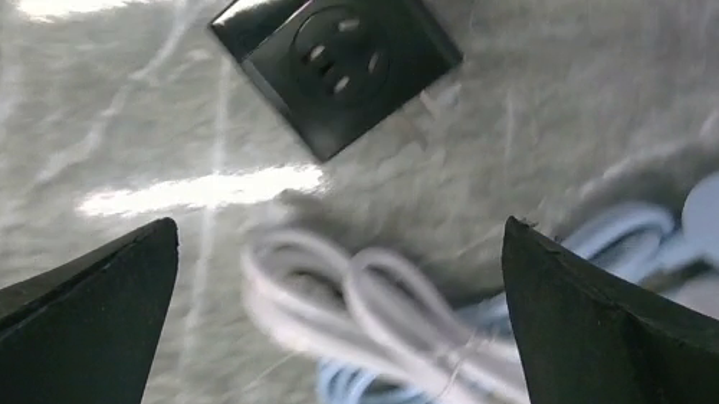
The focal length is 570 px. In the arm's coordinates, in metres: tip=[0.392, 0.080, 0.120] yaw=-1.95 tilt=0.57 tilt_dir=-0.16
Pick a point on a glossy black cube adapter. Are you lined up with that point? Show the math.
Glossy black cube adapter: at (334, 32)
Where the gripper would land: (378, 134)
Offset right in the image ≈ -0.008 m
Offset up in the image ≈ 0.049 m
Image right, in the arm's axes = (cos(yaw), sin(yaw)) = (cos(-1.95), sin(-1.95)) = (-0.370, -0.929)
Image up, in the arm's axes = (-sin(yaw), cos(yaw)) = (0.929, -0.370)
Move = offset right * image right + offset up * image up = -0.008 * (-0.370, -0.929) + 0.049 * (0.929, -0.370) = (0.048, -0.011) m
New position = tip + move = (0.392, 0.080) + (0.048, -0.011) = (0.440, 0.069) m
Distance to move = sqrt(0.048^2 + (-0.011)^2) = 0.049 m
Lined up (within 0.02 m)? 0.049 >= 0.02, so no
